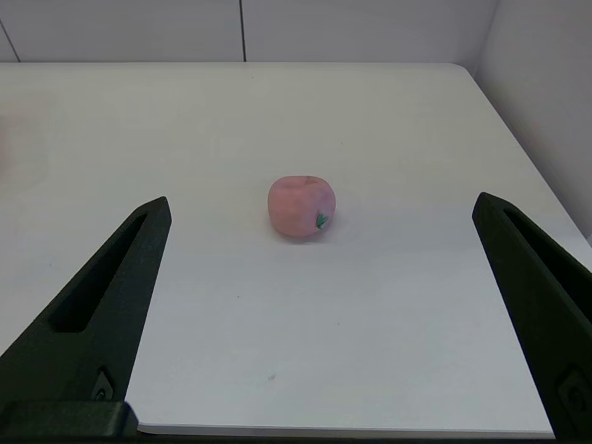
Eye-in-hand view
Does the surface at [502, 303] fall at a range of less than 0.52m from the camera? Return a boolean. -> true
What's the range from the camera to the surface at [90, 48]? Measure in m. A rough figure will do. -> about 0.67m
